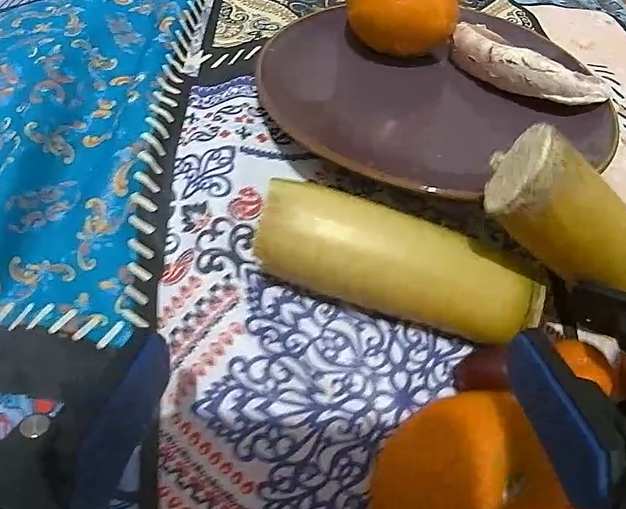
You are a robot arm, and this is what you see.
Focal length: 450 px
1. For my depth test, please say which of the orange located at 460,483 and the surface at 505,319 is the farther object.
The surface at 505,319.
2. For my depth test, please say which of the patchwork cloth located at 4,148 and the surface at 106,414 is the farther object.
The patchwork cloth located at 4,148.
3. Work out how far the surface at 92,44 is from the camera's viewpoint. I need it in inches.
8.8 inches.
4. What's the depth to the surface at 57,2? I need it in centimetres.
25.2 centimetres.
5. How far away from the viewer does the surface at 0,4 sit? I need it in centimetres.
25.8 centimetres.
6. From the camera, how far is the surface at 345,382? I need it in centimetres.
15.4 centimetres.
